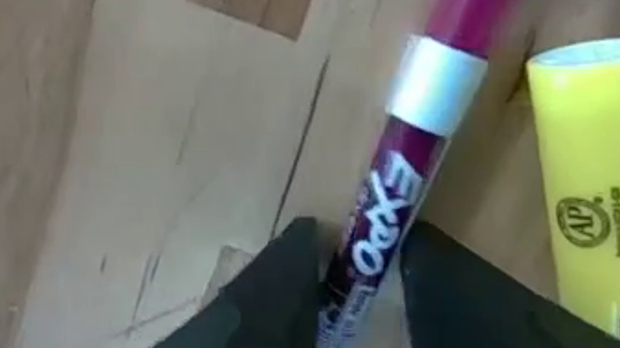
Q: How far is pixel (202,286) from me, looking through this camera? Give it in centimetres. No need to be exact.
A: roughly 11cm
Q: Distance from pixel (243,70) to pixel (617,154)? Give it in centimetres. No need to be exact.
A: roughly 6cm
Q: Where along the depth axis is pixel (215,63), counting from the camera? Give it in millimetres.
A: roughly 94mm
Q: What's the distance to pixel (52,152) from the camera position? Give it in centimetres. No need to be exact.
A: roughly 10cm
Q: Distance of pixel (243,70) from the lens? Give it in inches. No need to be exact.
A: roughly 4in
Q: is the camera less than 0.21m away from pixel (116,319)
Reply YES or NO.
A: YES
